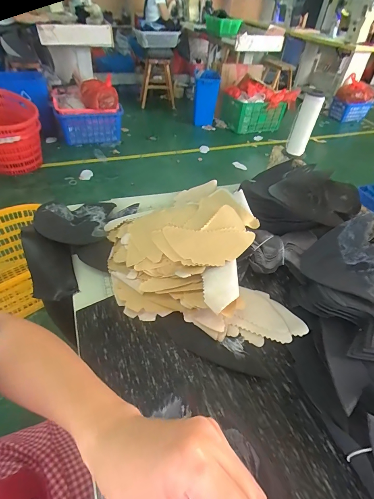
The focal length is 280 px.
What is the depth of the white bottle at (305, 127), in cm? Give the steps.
Endpoints: (317, 90), (291, 156)
True span: about 16.4 cm
Span in the image = sqrt((317 - 291)^2 + (156 - 90)^2) = 71 px
Distance from the camera = focal length * true span / span in the image = 280 * 16.4 / 71 = 64.7 cm
